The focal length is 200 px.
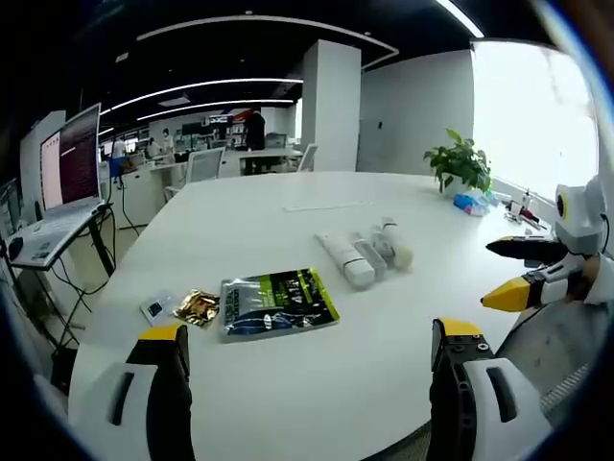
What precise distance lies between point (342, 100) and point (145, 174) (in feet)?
9.699

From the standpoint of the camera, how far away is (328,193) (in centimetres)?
78.4

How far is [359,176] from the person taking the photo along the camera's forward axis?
1.145 m

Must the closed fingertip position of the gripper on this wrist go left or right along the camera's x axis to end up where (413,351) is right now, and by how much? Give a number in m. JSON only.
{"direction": "right", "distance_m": 0.132}

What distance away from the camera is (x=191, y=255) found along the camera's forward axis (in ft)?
1.212

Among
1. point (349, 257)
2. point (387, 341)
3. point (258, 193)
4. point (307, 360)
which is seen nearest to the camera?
point (307, 360)

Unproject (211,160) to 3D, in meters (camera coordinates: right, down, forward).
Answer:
(-0.925, -0.649, 1.663)

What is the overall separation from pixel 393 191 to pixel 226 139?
375.3cm

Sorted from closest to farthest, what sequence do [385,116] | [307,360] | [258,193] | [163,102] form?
1. [307,360]
2. [258,193]
3. [385,116]
4. [163,102]

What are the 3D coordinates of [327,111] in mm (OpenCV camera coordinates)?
(255, -1790, 2704)

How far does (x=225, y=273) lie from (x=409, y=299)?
12.20 inches

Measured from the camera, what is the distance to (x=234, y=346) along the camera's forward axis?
0.206m

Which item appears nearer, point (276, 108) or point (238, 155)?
point (238, 155)

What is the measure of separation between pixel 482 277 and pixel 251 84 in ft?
20.395

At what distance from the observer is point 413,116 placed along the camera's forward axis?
8.104 feet

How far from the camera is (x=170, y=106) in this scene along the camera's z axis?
12.339ft

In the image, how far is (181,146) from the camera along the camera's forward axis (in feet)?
11.713

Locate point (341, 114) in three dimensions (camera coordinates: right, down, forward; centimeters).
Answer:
(46.9, -178.8, 276.8)

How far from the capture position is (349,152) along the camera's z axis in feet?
10.129

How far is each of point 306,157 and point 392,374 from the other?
2021mm

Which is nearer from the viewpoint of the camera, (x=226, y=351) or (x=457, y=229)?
(x=226, y=351)

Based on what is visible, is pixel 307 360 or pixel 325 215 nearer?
pixel 307 360

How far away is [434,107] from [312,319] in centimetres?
314.2

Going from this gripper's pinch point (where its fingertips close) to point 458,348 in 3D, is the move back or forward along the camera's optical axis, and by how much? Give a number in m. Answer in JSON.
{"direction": "back", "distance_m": 0.065}

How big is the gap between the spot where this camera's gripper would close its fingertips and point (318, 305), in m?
0.158

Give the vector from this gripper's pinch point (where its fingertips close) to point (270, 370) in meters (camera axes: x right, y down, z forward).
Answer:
(-0.042, 0.102, 0.058)

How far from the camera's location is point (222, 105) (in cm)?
454.8
